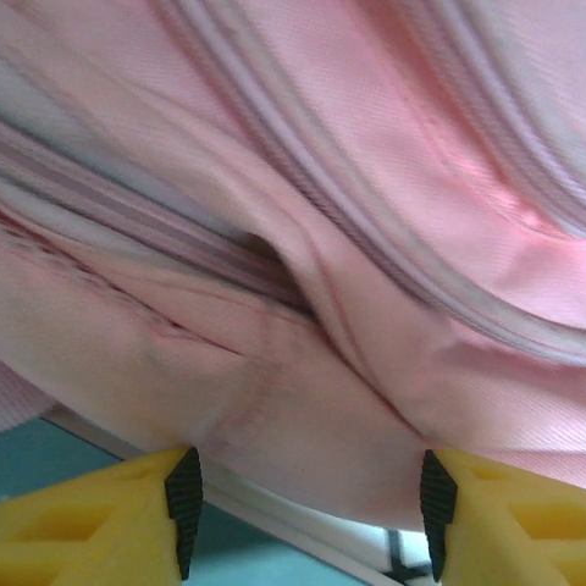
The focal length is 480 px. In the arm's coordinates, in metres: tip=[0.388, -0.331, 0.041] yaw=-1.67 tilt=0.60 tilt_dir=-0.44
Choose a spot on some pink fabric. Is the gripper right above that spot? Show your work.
Pink fabric: pixel (319, 366)
Going straight down, the gripper lands at: (305, 465)
Error right in the picture ≈ 0.002 m
Error up in the picture ≈ 0.020 m
Picture right, in the arm's axes = (cos(yaw), sin(yaw)) = (cos(-1.67), sin(-1.67)) = (-0.099, -0.995)
Picture up, in the arm's axes = (-sin(yaw), cos(yaw)) = (0.995, -0.099)
Move = error right × picture right + error up × picture up = 0.002 × (-0.099, -0.995) + 0.020 × (0.995, -0.099) = (0.020, -0.004) m
Target = tip + move = (0.388, -0.331) + (0.020, -0.004) = (0.408, -0.335) m
Length of the move = √(0.020² + (-0.004)²) = 0.02040 m
Lined up (within 0.02 m)? 0.02040 ≥ 0.02, so no
